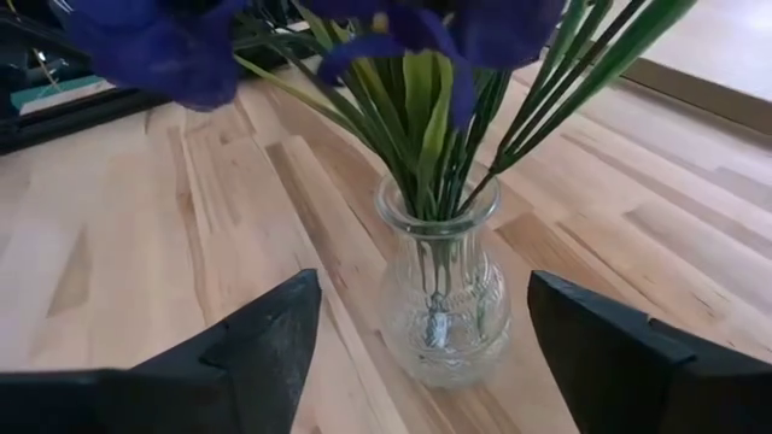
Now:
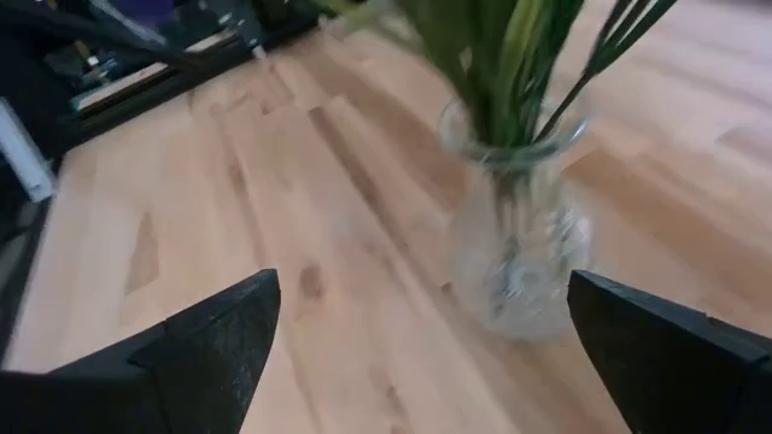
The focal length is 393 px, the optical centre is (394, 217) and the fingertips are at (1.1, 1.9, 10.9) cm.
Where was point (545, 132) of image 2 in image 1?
[463, 209]
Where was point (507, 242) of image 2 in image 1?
[431, 297]
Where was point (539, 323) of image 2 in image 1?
[457, 373]
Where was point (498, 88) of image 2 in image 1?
[419, 174]
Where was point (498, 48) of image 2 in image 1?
[420, 147]
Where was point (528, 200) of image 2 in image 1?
[446, 264]
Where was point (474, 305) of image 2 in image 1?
[399, 353]
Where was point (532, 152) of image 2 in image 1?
[452, 225]
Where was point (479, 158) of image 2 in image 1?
[405, 227]
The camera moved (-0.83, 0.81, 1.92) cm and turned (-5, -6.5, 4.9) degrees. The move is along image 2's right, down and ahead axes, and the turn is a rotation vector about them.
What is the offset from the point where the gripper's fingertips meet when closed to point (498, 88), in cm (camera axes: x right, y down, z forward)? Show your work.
In image 1: (419, 174)
Lens distortion: small
With the camera's turn undone = (419, 174) rotated by (5, 6.5, -4.9) degrees = (460, 134)
Disparity in y = 134 - 88 = 46 px
Pixels from centre = 134 - 217 = -83 px
Depth = (focal length * move down - pixels from centre * move ahead) / disparity = (393 * 0.81 - (-83) * 1.92) / 46 = (318.33 - (-159.36)) / 46 = 477.69 / 46 = 10.4 cm
Right of the camera = (x - centre x) * depth / focal length = (498 - 394) * 10.4 / 393 = 2.8 cm
Down from the camera = (y - centre y) * depth / focal length = (88 - 217) * 10.4 / 393 = -3.4 cm
Offset = (right, down, depth) - fingertips = (2.8, -3.4, 10.4) - (1.1, 1.9, 10.9) = (1.7, -5.3, -0.5) cm
If I closed now, would that point be between the fingertips? no
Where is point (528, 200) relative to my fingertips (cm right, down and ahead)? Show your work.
In image 1: (446, 264)
Lens distortion: small
With the camera's turn undone = (446, 264) rotated by (5, 6.5, -4.9) degrees = (494, 224)
Disparity in x = 494 - 528 = -34 px
Pixels from centre = 494 - 394 = 100 px
Depth = (focal length * move right - pixels from centre * move ahead) / disparity = (393 * (-0.83) - 100 * 1.92) / (-34) = (-326.19 - 192) / (-34) = -518.19 / (-34) = 15.2 cm
Right of the camera = (x - centre x) * depth / focal length = (528 - 394) * 15.2 / 393 = 5.2 cm
Down from the camera = (y - centre y) * depth / focal length = (200 - 217) * 15.2 / 393 = -0.7 cm
Offset = (right, down, depth) - fingertips = (5.2, -0.7, 15.2) - (1.1, 1.9, 10.9) = (4.1, -2.6, 4.3) cm
If I closed now, would that point be between the fingertips? no
